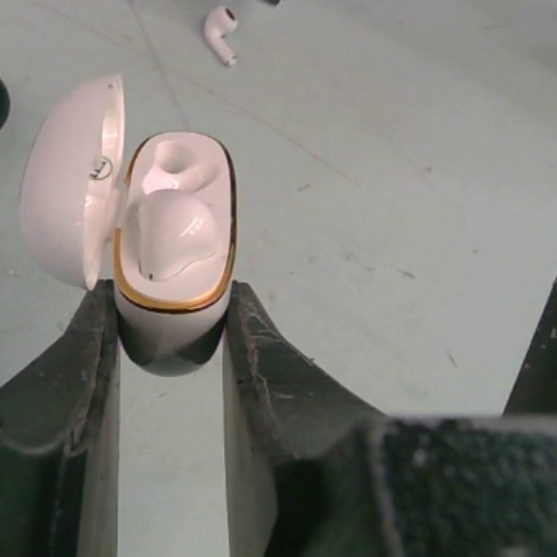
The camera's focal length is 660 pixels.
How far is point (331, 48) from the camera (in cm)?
34.4
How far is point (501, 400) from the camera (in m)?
0.256
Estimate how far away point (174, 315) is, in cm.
11.3
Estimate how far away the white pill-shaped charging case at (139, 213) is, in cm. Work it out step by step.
Physical span ≈ 4.7 cm
Endpoints: (47, 118), (226, 303)
Span in pixels = sqrt((226 - 47)^2 + (303 - 118)^2) = 257 px
Distance = focal length * physical span / span in pixels = 660 * 4.7 / 257 = 12.1 cm
